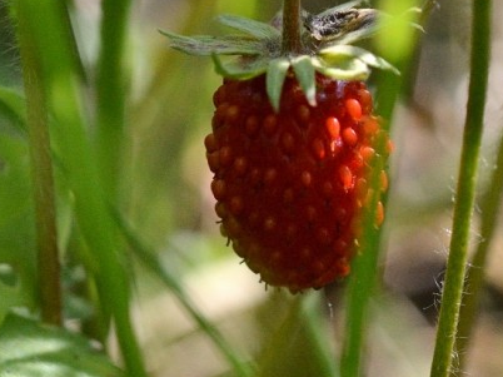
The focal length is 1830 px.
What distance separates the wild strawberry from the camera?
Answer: About 11.5 centimeters.
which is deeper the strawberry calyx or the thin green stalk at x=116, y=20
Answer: The thin green stalk.
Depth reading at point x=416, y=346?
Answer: About 20.0 centimeters.
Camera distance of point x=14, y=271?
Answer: About 13.1 centimeters.
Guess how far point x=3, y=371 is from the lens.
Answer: About 11.9 centimeters.
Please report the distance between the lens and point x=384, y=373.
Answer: About 19.7 centimeters.
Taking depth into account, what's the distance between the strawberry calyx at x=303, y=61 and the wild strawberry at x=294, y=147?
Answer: About 0.5 centimeters.
